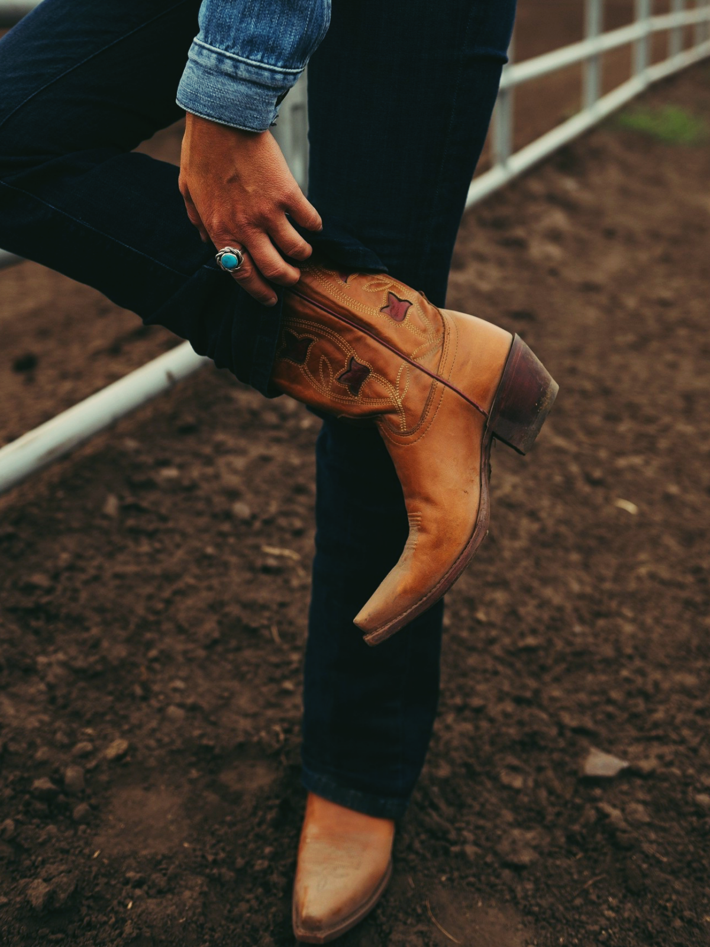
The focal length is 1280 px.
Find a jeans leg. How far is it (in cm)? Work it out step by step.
Pixel: (340, 663)
Edges: (351, 427), (371, 814)
Size in the image = sqrt((371 - 351)^2 + (814 - 427)^2) = 388 px
True size: about 37.6 cm
Distance = focal length * true size / size in the image = 1280 * 37.6 / 388 = 124.0 cm
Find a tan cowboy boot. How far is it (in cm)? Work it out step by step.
Pixel: (414, 412)
Edges: (365, 276), (465, 566)
Size in the image = sqrt((465 - 365)^2 + (566 - 276)^2) = 307 px
True size: about 26.3 cm
Distance = focal length * true size / size in the image = 1280 * 26.3 / 307 = 109.7 cm
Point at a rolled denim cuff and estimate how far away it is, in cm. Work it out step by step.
Pixel: (232, 88)
Edges: (182, 77), (282, 99)
Size in the image = sqrt((282 - 182)^2 + (99 - 77)^2) = 102 px
True size: about 7.8 cm
Distance = focal length * true size / size in the image = 1280 * 7.8 / 102 = 97.9 cm
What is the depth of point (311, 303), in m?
1.078
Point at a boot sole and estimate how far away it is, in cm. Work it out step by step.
Pixel: (509, 429)
Edges: (378, 642), (538, 361)
Size in the image = sqrt((538 - 378)^2 + (642 - 361)^2) = 323 px
True size: about 28.8 cm
Distance = focal length * true size / size in the image = 1280 * 28.8 / 323 = 114.1 cm
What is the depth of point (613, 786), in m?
1.400
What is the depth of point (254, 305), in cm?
105.9
